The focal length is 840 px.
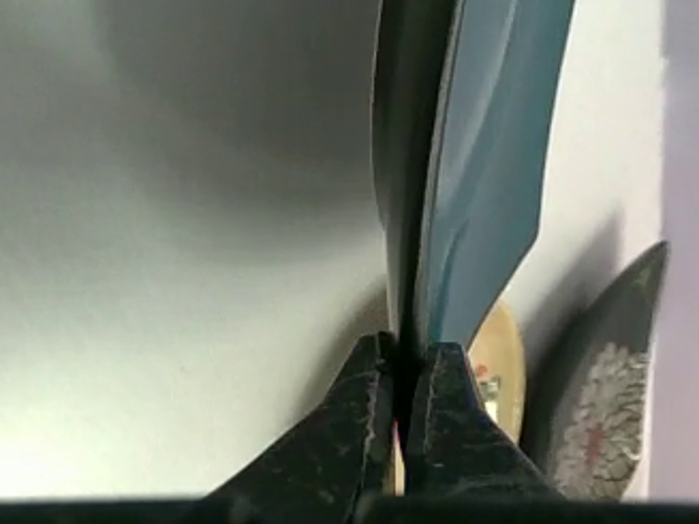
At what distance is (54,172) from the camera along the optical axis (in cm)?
16.3

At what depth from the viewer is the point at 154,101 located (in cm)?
17.9

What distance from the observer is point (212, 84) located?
191 millimetres

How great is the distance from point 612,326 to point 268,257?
0.33 metres

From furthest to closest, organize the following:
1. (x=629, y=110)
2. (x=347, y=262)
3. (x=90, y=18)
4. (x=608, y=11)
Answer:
(x=629, y=110) → (x=608, y=11) → (x=347, y=262) → (x=90, y=18)

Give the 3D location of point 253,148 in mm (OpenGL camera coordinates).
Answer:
(-23, 28, -208)

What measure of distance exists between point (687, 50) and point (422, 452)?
542 millimetres

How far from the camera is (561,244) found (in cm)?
42.3

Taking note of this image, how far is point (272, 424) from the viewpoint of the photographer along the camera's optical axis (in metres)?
0.24

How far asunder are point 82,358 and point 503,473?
0.12 metres

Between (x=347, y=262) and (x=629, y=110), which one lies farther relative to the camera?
(x=629, y=110)

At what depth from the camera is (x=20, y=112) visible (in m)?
0.15

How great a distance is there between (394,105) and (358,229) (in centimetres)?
13.8

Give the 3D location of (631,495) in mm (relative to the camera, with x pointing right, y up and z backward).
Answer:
(267, -221, -768)

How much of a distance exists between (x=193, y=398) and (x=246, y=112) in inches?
2.76

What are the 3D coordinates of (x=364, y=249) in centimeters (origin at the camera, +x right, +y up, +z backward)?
(0.5, 0.4, -26.1)

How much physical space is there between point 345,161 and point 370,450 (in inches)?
6.17

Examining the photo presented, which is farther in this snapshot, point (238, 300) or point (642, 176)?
point (642, 176)

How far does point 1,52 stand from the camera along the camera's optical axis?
5.85 inches

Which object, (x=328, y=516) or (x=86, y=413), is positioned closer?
(x=328, y=516)

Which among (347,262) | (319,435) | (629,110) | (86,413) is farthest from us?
(629,110)

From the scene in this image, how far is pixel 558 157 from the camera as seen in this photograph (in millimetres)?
392

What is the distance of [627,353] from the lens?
531 mm
